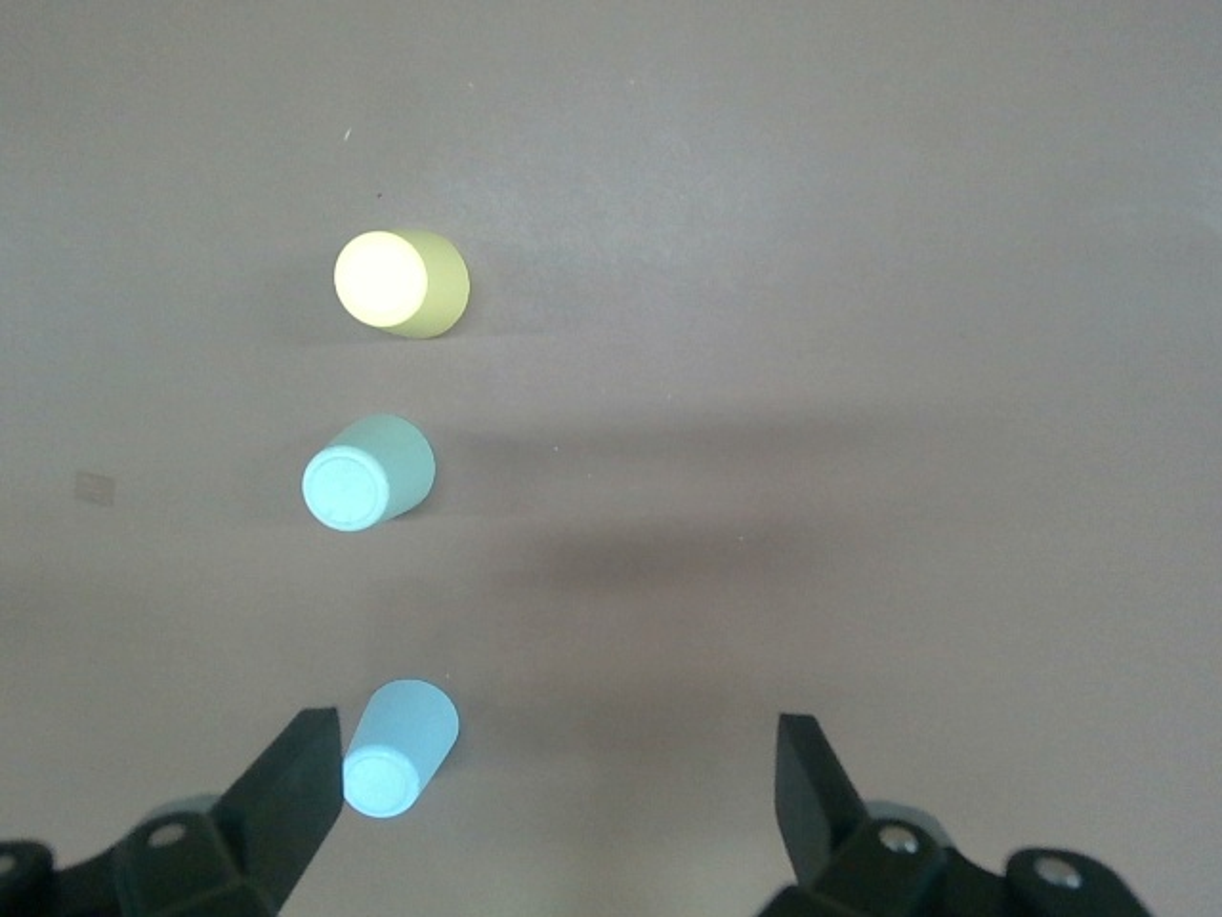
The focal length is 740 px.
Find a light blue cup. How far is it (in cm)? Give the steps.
Pixel: (400, 749)
Opposite edges: (365, 815), (431, 683)
Size in pixels = sqrt((431 - 365)^2 + (815 - 683)^2) = 148 px
Physical size: about 10.3 cm
Depth = focal length * physical size / size in pixels = 740 * 10.3 / 148 = 51.5 cm
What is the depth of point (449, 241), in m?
0.518
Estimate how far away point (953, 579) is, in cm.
56.4
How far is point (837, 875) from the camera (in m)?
0.100
